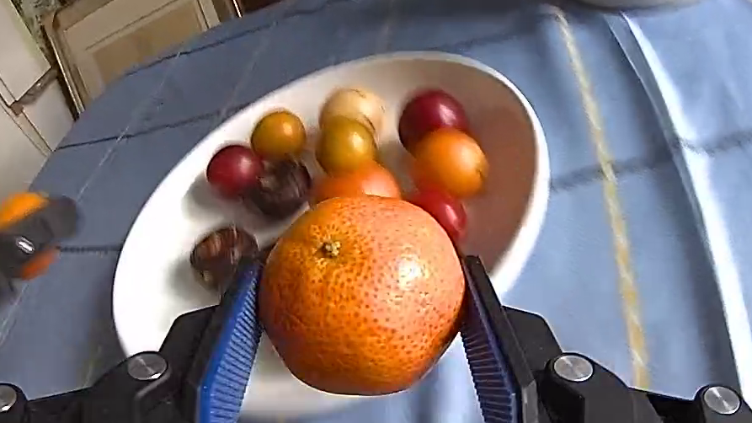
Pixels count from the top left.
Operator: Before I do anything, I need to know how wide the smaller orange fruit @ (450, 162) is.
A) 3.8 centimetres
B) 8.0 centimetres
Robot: A
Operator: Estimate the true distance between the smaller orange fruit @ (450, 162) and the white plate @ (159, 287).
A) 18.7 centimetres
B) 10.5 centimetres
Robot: A
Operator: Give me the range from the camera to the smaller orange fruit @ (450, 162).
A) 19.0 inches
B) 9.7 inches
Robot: B
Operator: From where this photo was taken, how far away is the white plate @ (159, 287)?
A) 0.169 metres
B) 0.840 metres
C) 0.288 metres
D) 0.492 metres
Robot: C
